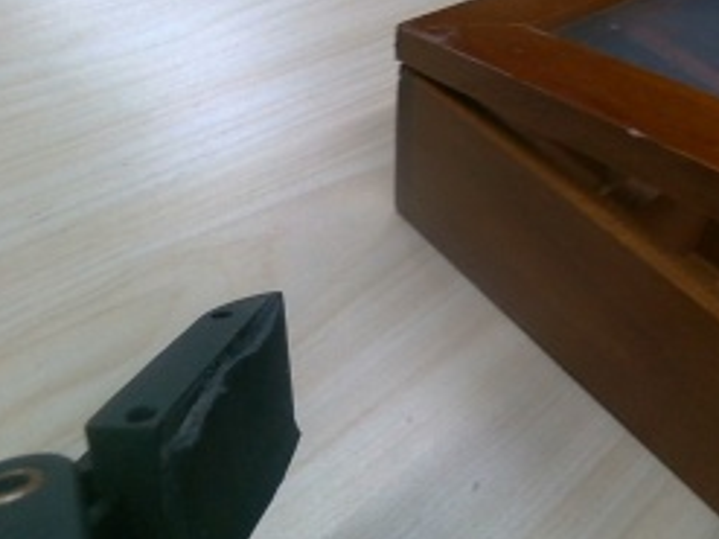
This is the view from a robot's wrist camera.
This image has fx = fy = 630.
Looking at the surface at (467, 488) and the surface at (659, 158), what sits nearer the lens is the surface at (659, 158).
The z-distance from the camera to the surface at (347, 362) is 7 inches.
The surface at (516, 304) and the surface at (269, 120) sit about 4 inches from each other.
The camera sees the surface at (516, 304) at a depth of 7 inches.
The surface at (638, 225) has a depth from the camera of 5 inches.
Depth comparison of the surface at (269, 120) and the surface at (155, 488): the farther is the surface at (269, 120).
